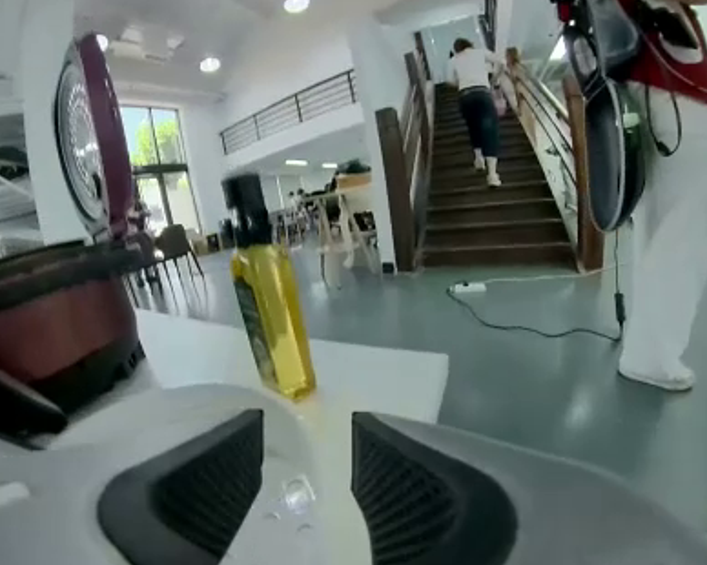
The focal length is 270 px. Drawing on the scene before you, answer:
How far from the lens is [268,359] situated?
0.764 feet

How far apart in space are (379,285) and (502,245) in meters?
1.03

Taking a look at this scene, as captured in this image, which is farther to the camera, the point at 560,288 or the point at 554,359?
the point at 560,288

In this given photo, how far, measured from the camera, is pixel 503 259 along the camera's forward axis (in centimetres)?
205.1

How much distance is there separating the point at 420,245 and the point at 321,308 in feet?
3.42

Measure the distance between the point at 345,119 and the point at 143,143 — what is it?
15.693 ft

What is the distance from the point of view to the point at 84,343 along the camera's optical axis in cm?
20.8

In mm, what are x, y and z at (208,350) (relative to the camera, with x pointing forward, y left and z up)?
(362, 210, -103)

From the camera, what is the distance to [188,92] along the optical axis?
16.977 feet

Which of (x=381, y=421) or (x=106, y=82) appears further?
(x=106, y=82)

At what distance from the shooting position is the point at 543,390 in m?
0.87

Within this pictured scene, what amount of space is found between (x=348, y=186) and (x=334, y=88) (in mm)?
4431

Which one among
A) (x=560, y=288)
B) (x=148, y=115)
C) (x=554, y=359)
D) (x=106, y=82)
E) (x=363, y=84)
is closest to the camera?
(x=106, y=82)

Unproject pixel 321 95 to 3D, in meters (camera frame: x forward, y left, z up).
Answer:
(5.359, 0.579, 4.134)

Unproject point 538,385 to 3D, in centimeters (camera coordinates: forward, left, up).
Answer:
(89.7, -67.1, -36.4)

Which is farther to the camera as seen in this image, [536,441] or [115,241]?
[536,441]

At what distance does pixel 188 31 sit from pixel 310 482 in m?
7.23

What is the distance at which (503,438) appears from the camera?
0.74 m

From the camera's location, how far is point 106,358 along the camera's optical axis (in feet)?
0.78

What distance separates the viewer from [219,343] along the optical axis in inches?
15.07

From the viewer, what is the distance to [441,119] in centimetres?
372.1

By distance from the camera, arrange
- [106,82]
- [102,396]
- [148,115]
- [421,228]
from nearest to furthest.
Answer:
1. [106,82]
2. [102,396]
3. [421,228]
4. [148,115]

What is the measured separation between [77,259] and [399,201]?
212.7cm
